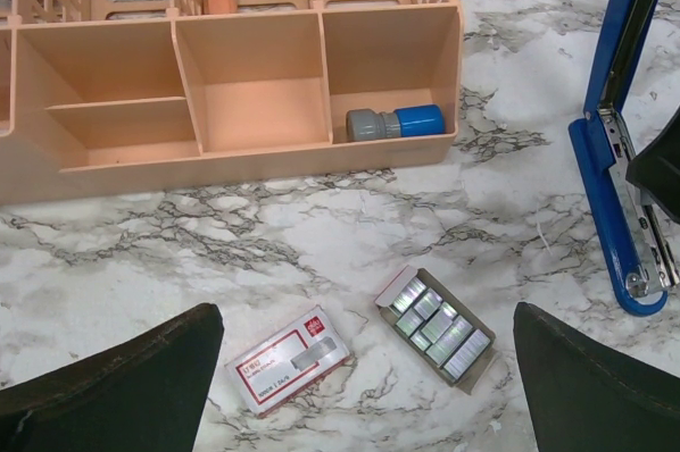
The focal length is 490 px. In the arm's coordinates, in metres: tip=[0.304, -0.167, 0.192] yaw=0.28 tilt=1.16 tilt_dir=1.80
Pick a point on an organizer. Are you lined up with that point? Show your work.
Organizer: pixel (28, 120)
Where the gripper would land if it went straight down: (346, 357)
Offset right in the picture ≈ -0.170 m
Offset up in the picture ≈ 0.117 m
Picture right, in the arm's axes = (cos(yaw), sin(yaw)) = (cos(0.28), sin(0.28)) = (0.961, 0.276)
Picture up, in the arm's axes = (-sin(yaw), cos(yaw)) = (-0.276, 0.961)
Move = offset right · picture right + offset up · picture up = -0.170 · (0.961, 0.276) + 0.117 · (-0.276, 0.961) = (-0.196, 0.066) m
Goal = tip + move = (0.304, -0.167) + (-0.196, 0.066) = (0.108, -0.101) m
Length of the move = √((-0.196)² + 0.066²) = 0.207 m
Lined up (within 0.02 m)? 0.207 ≥ 0.02, so no
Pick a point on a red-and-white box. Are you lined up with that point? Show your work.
Red-and-white box: pixel (293, 359)
Where the gripper would land if it went straight down: (346, 357)
Offset right in the picture ≈ -0.032 m
Offset up in the picture ≈ -0.001 m
Picture right, in the arm's axes = (cos(yaw), sin(yaw)) = (cos(0.28), sin(0.28)) = (0.961, 0.276)
Picture up, in the arm's axes = (-sin(yaw), cos(yaw)) = (-0.276, 0.961)
Move = offset right · picture right + offset up · picture up = -0.032 · (0.961, 0.276) + (-0.001) · (-0.276, 0.961) = (-0.030, -0.010) m
Goal = tip + move = (0.304, -0.167) + (-0.030, -0.010) = (0.274, -0.177) m
Length of the move = √((-0.030)² + (-0.010)²) = 0.032 m
Lined up (within 0.02 m)? 0.032 ≥ 0.02, so no
